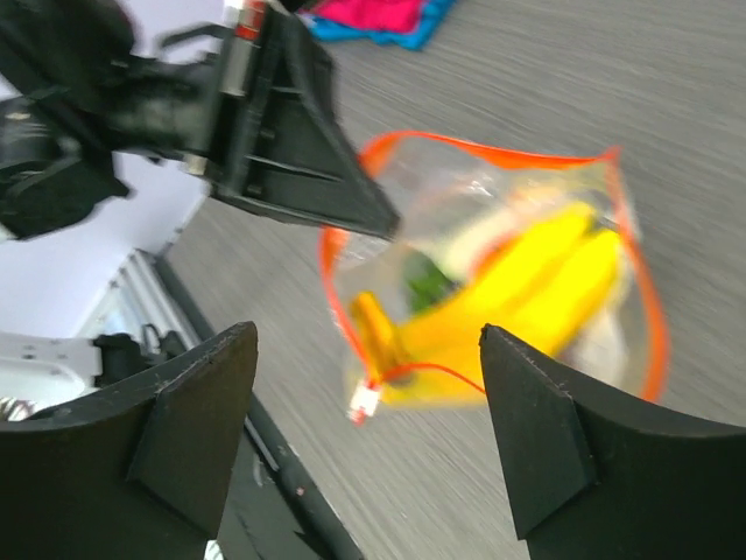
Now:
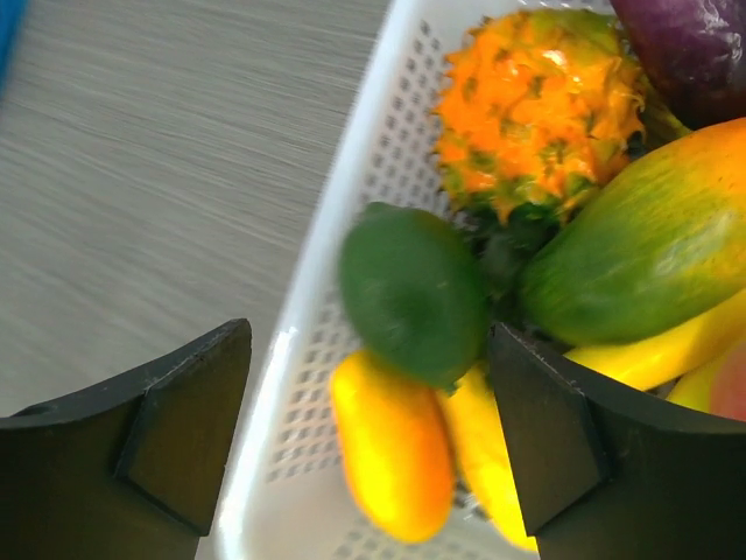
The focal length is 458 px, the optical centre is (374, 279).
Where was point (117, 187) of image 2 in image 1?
[561, 84]
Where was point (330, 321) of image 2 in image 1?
out of view
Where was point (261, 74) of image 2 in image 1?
out of view
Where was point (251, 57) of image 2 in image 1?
out of view
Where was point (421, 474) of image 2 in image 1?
out of view
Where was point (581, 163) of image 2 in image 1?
out of view
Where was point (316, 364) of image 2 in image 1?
out of view
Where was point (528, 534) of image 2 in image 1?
on the gripper
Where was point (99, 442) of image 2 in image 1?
on the gripper
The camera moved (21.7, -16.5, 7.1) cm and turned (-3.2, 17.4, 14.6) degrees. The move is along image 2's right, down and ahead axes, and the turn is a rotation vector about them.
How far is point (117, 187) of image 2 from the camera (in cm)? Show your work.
Same point in image 1: (561, 84)
Lens distortion: small
With the camera's turn undone = (561, 84) rotated by (3.2, -17.4, -14.6) degrees = (362, 43)
Shift in x = 362 - 117 = 245 px
Pixels from centre = 362 - 374 = -12 px
Depth = (focal length * move right - pixels from centre * move ahead) / shift = (458 * 21.7 - (-12) * 7.1) / 245 = (9938.6 - (-85.2)) / 245 = 10023.8 / 245 = 40.9 cm
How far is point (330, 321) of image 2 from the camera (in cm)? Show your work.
Same point in image 1: out of view, so can't triangulate
Estimated depth ≈ 23.2 cm
